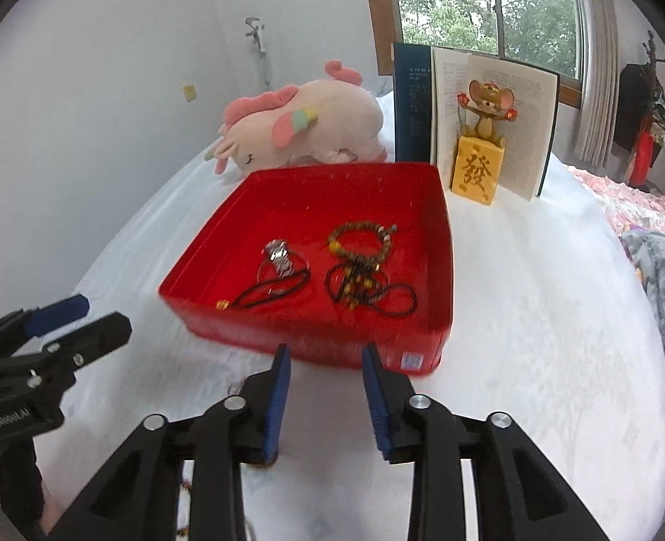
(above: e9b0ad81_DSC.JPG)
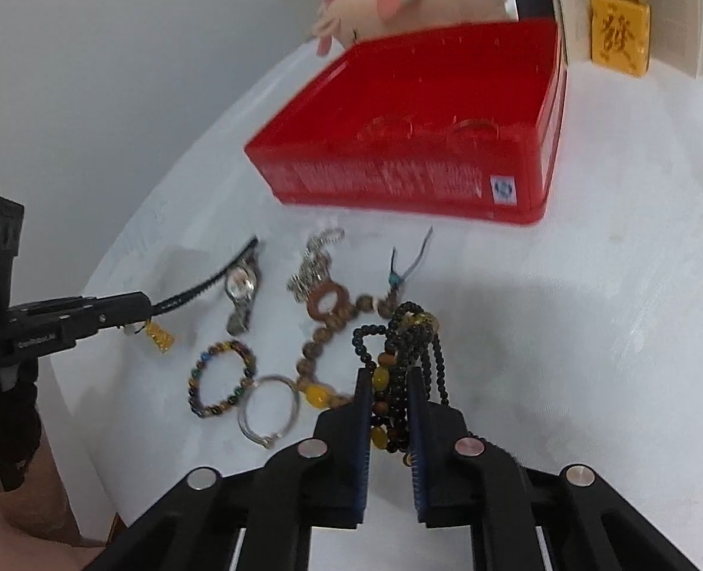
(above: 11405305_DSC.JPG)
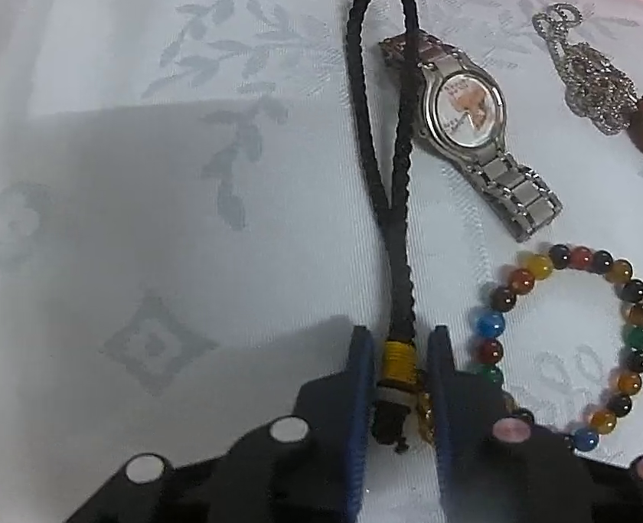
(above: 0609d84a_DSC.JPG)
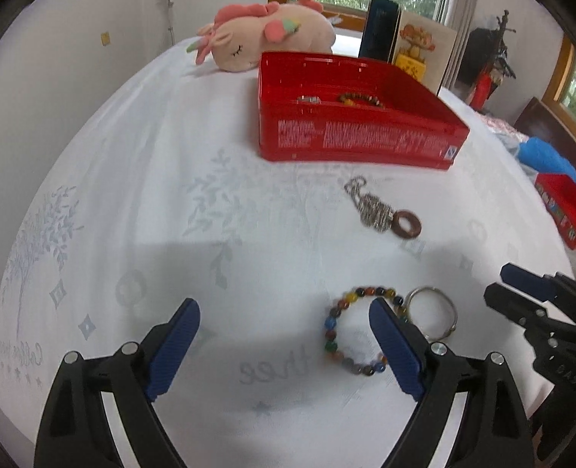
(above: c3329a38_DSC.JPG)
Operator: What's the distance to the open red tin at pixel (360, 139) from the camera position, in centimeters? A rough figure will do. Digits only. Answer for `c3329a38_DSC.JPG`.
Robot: 21
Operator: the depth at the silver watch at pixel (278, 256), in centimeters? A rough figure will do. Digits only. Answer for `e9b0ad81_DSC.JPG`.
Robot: 30
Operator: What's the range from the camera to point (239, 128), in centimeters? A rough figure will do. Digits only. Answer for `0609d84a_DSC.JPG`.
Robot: 14
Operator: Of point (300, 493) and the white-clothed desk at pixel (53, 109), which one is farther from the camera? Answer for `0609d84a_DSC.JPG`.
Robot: white-clothed desk at pixel (53, 109)
